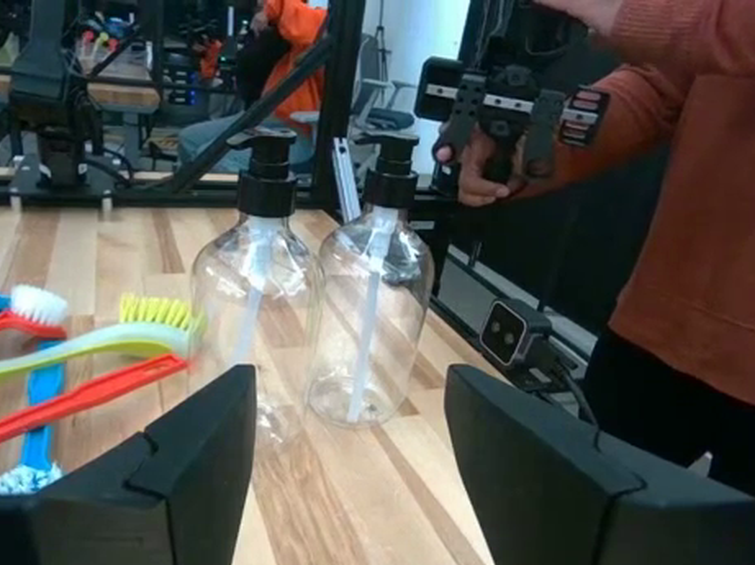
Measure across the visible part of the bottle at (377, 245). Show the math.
True size ≈ 19.1 cm
Edge pixels: (361, 425), (388, 133)
Size in the image = √((388 - 361)² + (425 - 133)²) = 293 px
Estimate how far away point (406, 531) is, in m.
0.29
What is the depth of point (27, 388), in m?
0.36
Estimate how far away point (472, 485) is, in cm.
9.4
